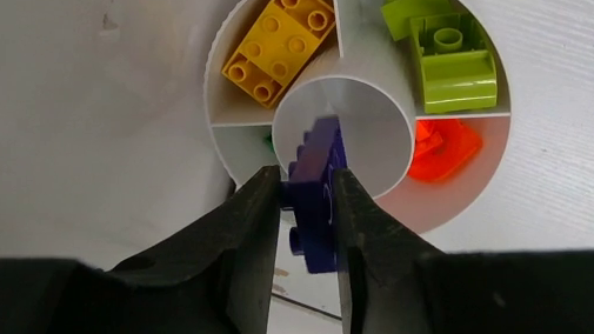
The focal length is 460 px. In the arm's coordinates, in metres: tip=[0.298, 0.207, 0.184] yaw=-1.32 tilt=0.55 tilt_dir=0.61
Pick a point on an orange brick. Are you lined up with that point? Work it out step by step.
Orange brick: at (445, 152)
Spot straight below the gripper: (302, 175)
Offset right in the image ≈ 0.052 m
Offset up in the image ≈ -0.042 m, ignoring height (the point only appears above the landing spot because of the viewpoint)
Image right, in the arm's axes = (cos(yaw), sin(yaw)) = (cos(-1.32), sin(-1.32)) = (0.248, -0.969)
Image up, in the arm's axes = (-sin(yaw), cos(yaw)) = (0.969, 0.248)
Move = offset right × image right + offset up × image up = 0.052 × (0.248, -0.969) + (-0.042) × (0.969, 0.248) = (-0.028, -0.061) m
New position = tip + move = (0.298, 0.207) + (-0.028, -0.061) = (0.270, 0.146) m
Length of the move = √((-0.028)² + (-0.061)²) = 0.067 m
Lined up (within 0.02 m)? 0.067 ≥ 0.02, so no
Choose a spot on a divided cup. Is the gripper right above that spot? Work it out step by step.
Divided cup: at (459, 204)
Spot straight below the gripper: (302, 175)
Offset right in the image ≈ 0.059 m
Offset up in the image ≈ -0.052 m
Image right, in the arm's axes = (cos(yaw), sin(yaw)) = (cos(-1.32), sin(-1.32)) = (0.248, -0.969)
Image up, in the arm's axes = (-sin(yaw), cos(yaw)) = (0.969, 0.248)
Move = offset right × image right + offset up × image up = 0.059 × (0.248, -0.969) + (-0.052) × (0.969, 0.248) = (-0.036, -0.070) m
New position = tip + move = (0.298, 0.207) + (-0.036, -0.070) = (0.262, 0.137) m
Length of the move = √((-0.036)² + (-0.070)²) = 0.079 m
Lined up (within 0.02 m)? 0.079 ≥ 0.02, so no
